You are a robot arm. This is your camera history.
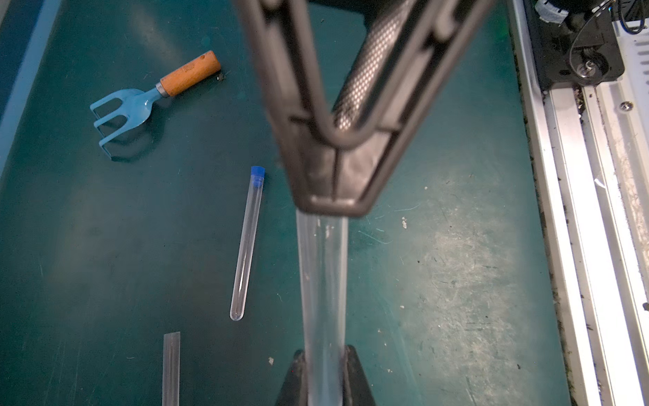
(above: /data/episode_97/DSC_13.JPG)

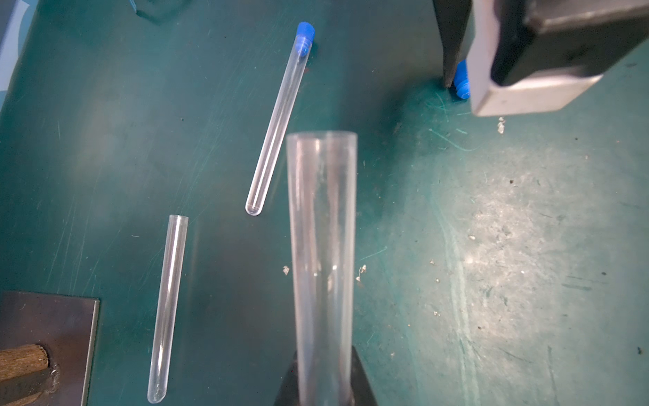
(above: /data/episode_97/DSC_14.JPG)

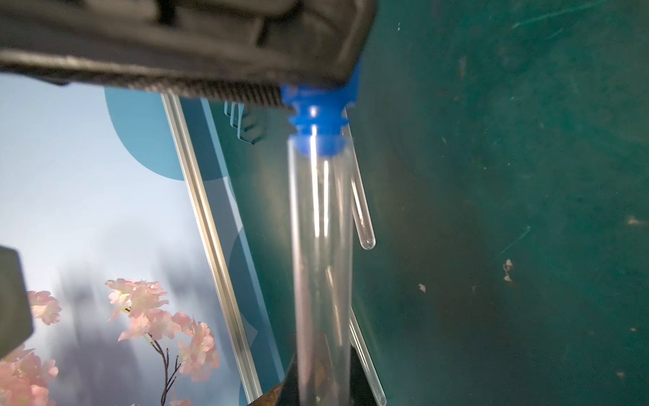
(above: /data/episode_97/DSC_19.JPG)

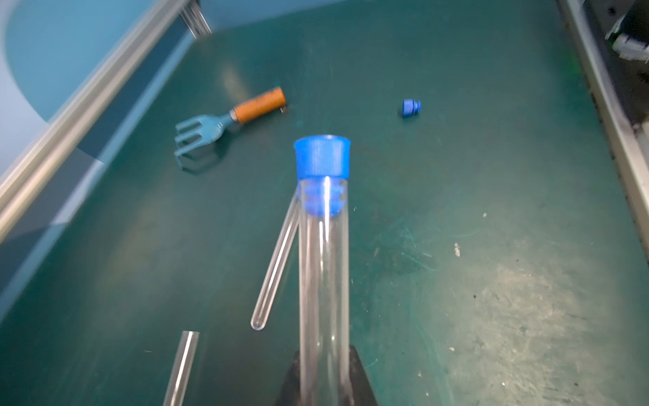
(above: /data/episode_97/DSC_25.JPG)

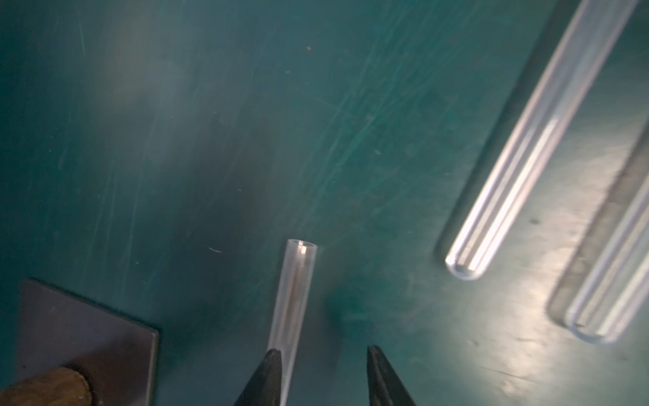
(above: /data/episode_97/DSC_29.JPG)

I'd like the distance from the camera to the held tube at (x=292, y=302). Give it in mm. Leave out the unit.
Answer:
124
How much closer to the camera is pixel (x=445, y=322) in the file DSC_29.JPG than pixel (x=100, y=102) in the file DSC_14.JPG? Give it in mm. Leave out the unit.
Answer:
159
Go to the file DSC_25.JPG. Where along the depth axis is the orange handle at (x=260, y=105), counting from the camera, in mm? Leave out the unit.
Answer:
363
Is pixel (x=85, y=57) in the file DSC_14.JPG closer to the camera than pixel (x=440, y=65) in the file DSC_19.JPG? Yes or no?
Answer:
No
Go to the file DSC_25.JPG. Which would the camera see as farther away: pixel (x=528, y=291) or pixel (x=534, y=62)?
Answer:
pixel (x=534, y=62)
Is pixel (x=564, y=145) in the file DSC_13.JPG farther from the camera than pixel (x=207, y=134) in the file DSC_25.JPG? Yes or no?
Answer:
No
